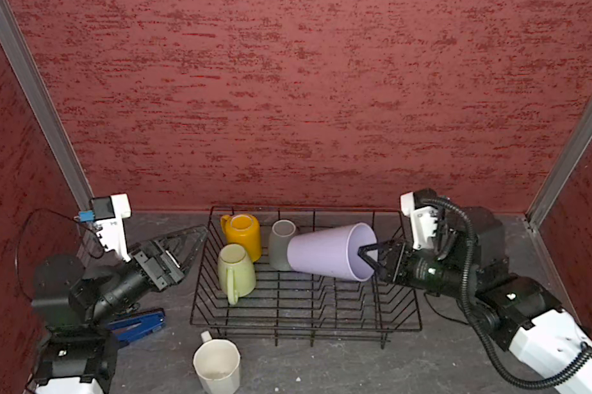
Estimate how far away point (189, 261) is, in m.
0.610
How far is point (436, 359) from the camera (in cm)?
97.8
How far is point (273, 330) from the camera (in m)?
1.018
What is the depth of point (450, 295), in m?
0.628
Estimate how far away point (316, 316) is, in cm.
101.7
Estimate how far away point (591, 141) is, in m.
1.066
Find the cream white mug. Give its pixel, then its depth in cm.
(216, 362), 90.2 cm
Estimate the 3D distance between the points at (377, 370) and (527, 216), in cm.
66.9
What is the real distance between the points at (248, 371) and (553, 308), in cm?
60.3
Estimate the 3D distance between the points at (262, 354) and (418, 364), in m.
0.328
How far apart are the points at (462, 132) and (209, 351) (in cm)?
75.2
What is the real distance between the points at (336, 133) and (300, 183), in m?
0.173
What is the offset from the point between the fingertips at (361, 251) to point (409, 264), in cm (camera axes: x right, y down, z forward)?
5.7, 2.1, -8.8
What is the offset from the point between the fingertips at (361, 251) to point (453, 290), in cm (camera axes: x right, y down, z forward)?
10.4, 5.4, -13.0
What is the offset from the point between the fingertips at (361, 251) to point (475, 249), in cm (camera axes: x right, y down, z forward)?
11.4, 0.2, -18.3
